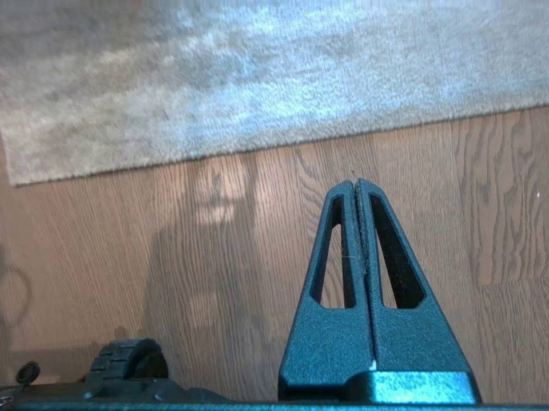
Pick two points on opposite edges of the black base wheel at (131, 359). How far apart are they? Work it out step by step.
True size ~ 10.2 cm
Edges: (92, 362), (163, 357)
Apparent size = sqrt((163 - 92)**2 + (362 - 357)**2) = 71 px
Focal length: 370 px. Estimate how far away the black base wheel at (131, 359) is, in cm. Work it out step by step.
Distance from the camera = focal length * true size / apparent size = 370 * 10.2 / 71 = 53.2 cm
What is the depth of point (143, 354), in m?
0.548
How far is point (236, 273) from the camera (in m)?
0.605
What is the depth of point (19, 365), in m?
0.624
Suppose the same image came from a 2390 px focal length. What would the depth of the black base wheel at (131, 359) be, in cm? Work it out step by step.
Distance from the camera = focal length * true size / apparent size = 2390 * 10.2 / 71 = 343.4 cm
